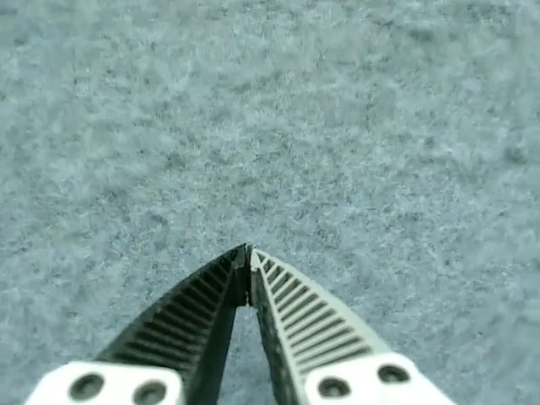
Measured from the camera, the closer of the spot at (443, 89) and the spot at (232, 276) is the spot at (232, 276).
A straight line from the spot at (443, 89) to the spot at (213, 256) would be 11.9 cm long.
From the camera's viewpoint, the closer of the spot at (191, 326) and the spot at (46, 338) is the spot at (191, 326).
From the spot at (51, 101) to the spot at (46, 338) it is 9.4 cm.
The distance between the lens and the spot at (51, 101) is 15.7 cm.
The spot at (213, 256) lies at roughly 14.9 cm from the camera.
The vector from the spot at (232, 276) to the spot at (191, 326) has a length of 2.6 cm.
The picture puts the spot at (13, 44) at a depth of 16.2 cm.
